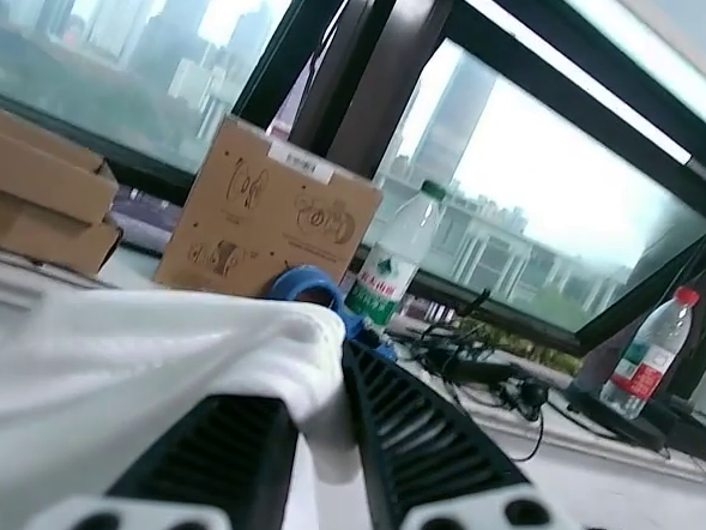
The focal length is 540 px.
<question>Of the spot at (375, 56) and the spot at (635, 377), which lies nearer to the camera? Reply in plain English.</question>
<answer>It's the spot at (375, 56).</answer>
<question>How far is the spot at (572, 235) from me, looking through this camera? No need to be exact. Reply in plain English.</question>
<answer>It's about 92 cm away.</answer>
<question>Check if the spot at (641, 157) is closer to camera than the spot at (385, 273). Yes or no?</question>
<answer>no</answer>
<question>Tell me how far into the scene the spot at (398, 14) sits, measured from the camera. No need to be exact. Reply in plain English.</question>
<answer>Estimated at 60 cm.</answer>
